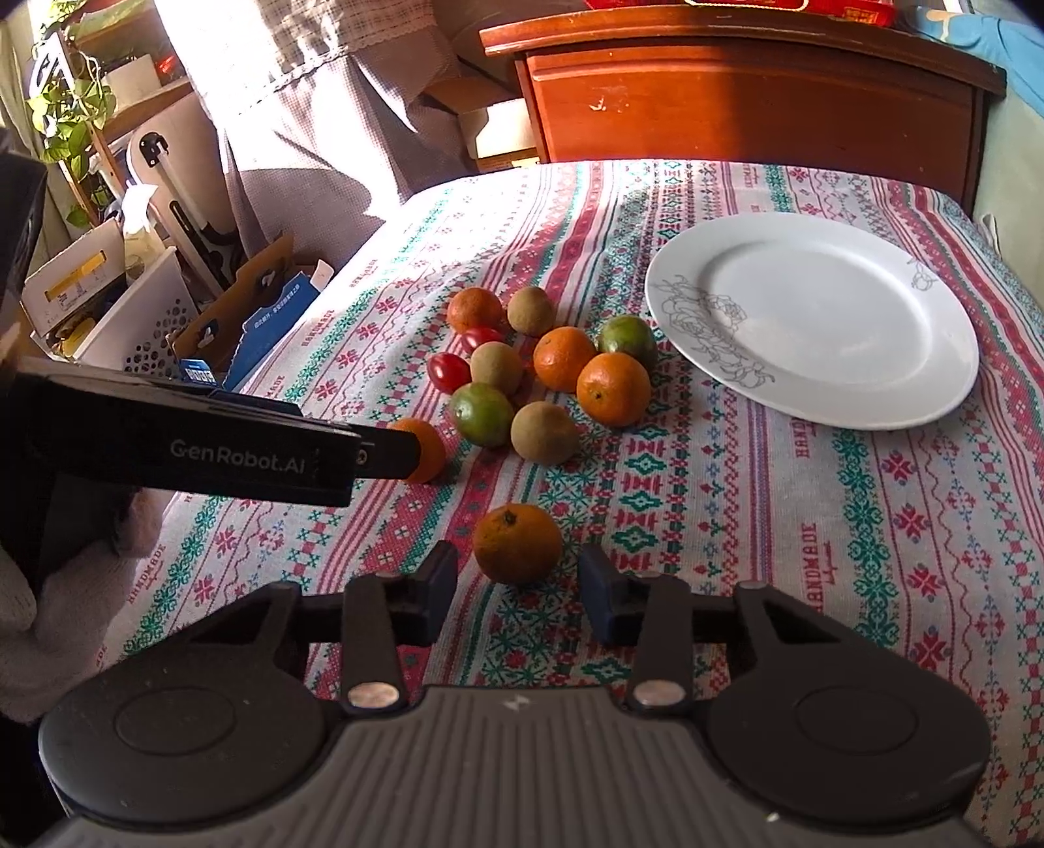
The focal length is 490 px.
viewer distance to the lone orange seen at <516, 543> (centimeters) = 16.2
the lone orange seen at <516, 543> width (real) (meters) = 0.031
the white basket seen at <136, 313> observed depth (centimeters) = 51.7
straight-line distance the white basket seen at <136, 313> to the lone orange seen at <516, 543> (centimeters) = 67.8
